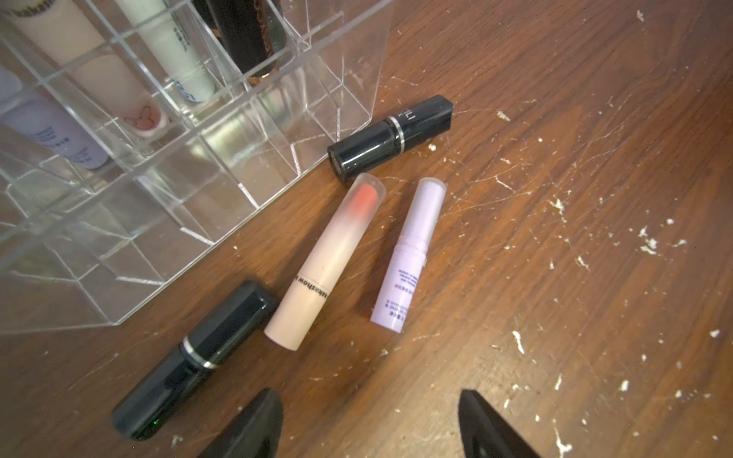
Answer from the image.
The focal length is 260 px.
[request] How far in the gripper's pointing direction does the beige lipstick lie beyond the fingertips?
[reply] I'd say 5.0 cm.
[request] To line the tool tip up with the beige lipstick, do you move up or down in the image?
[reply] Go up.
[request] Left or right: where is the beige lipstick relative to the jaws?
[reply] Going by the photo, left.
